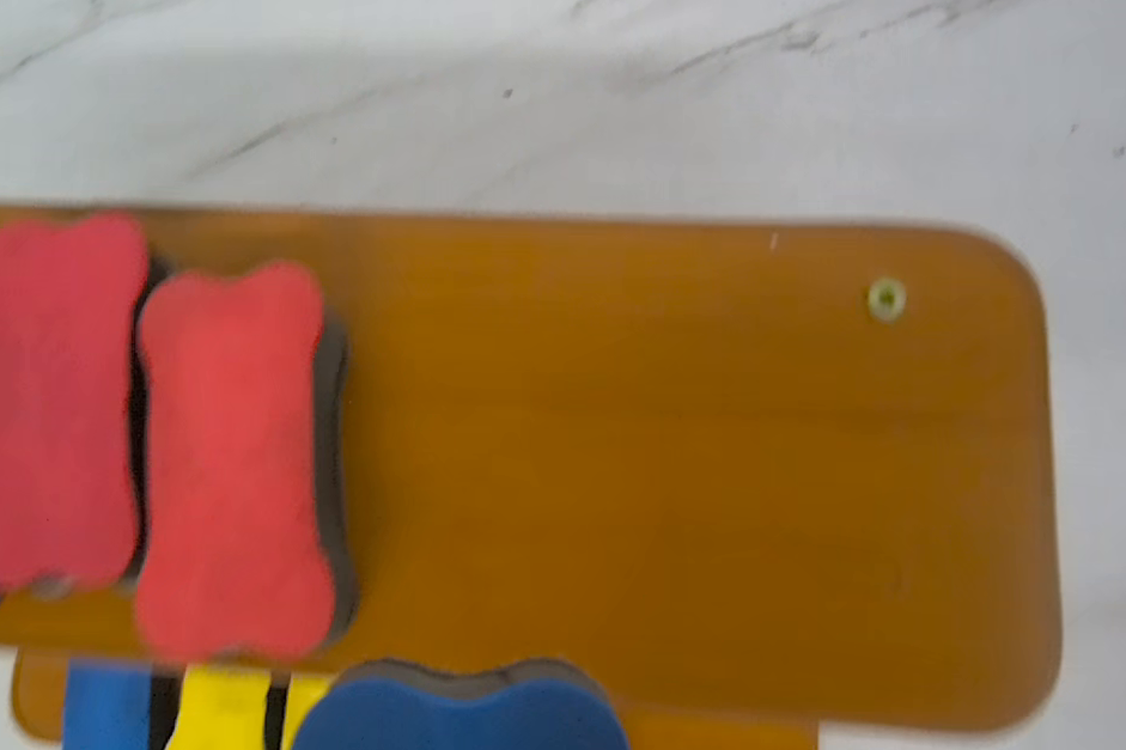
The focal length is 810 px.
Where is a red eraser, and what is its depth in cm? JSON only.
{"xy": [49, 510], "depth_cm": 15.5}
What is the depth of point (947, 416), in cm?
16.0
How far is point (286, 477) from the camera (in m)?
0.151
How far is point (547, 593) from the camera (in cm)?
16.0
